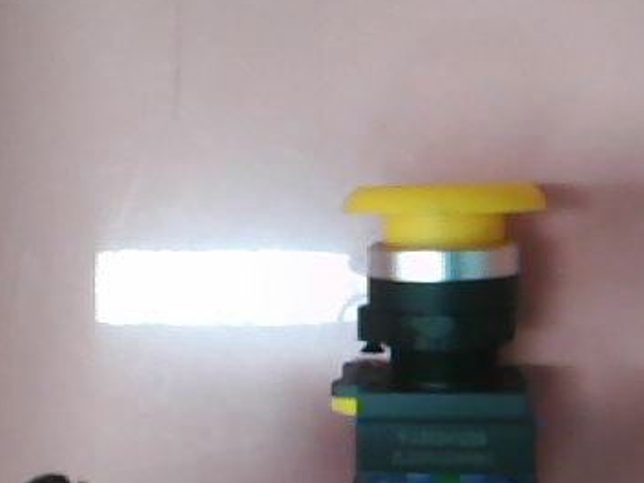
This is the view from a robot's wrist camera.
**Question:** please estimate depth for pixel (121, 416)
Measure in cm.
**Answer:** About 20.1 cm.

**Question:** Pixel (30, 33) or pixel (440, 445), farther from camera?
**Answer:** Pixel (30, 33).

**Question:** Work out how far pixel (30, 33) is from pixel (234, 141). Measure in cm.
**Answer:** About 5.2 cm.

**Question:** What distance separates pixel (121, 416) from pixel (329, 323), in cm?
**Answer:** About 5.1 cm.

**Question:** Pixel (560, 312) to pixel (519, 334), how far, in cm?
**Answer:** About 1.0 cm.

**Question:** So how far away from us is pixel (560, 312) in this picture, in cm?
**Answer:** About 18.9 cm.

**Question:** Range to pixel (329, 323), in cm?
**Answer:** About 19.6 cm.

